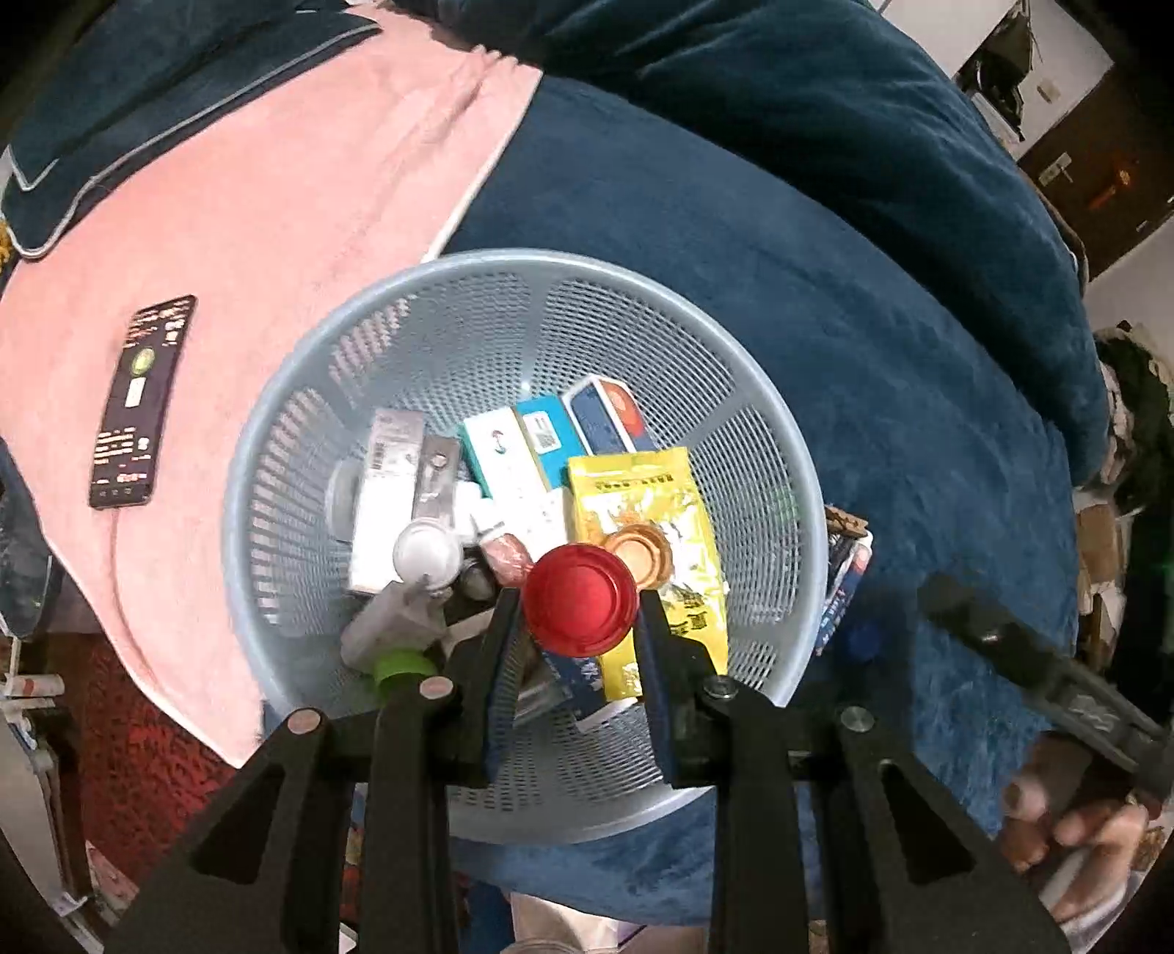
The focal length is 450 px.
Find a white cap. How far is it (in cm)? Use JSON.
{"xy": [427, 551], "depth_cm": 19.0}
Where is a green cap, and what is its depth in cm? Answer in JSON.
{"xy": [399, 665], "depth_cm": 16.6}
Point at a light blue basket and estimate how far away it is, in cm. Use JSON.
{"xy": [777, 454], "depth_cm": 21.1}
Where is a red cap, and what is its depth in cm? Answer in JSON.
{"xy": [580, 599], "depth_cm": 11.3}
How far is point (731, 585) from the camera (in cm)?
22.8
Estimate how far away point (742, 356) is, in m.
0.21
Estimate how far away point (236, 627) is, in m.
0.12
